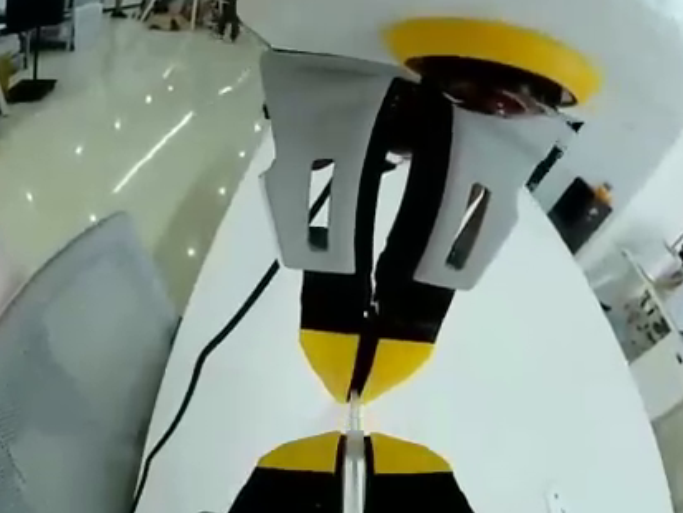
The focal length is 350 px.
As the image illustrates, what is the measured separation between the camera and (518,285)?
2.624 feet

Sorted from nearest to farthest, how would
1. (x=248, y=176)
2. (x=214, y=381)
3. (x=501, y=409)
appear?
1. (x=214, y=381)
2. (x=501, y=409)
3. (x=248, y=176)

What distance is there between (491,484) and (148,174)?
2.582 meters

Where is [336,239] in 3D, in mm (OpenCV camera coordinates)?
(-2, -5, 111)

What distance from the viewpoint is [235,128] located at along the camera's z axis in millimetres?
3046

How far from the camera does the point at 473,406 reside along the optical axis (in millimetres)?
482

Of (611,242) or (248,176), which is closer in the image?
(248,176)

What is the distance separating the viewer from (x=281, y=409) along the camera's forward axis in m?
0.374

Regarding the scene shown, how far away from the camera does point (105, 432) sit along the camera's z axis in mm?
255

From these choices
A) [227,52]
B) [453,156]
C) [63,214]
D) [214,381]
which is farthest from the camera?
[227,52]

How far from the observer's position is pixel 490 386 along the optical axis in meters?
0.525

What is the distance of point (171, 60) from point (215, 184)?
2772 mm

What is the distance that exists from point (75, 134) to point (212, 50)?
9.776 ft

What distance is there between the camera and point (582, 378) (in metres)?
0.647

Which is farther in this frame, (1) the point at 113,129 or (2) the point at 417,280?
(1) the point at 113,129

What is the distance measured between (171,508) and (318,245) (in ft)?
1.045

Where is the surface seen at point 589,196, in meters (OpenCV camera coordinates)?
(1.928, -0.492, 2.209)

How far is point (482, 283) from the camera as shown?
0.732 metres

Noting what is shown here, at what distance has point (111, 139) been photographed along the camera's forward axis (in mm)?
2271

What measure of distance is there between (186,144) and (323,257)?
9.611ft

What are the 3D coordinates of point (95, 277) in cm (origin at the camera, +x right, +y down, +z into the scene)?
(-24.5, 1.8, 28.6)

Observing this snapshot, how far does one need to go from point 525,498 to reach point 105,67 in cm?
484.5

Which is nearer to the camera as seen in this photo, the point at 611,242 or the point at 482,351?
the point at 482,351
